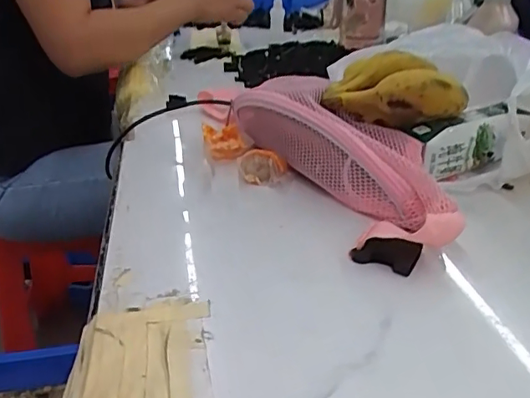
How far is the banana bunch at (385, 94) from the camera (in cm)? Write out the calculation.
Edges: (330, 83), (462, 113)
Physical span ~ 12.2 cm
Span in pixels = sqrt((462 - 330)**2 + (113 - 83)**2) = 135 px
Focal length ~ 540 px
Depth = focal length * physical span / span in pixels = 540 * 12.2 / 135 = 48.8 cm
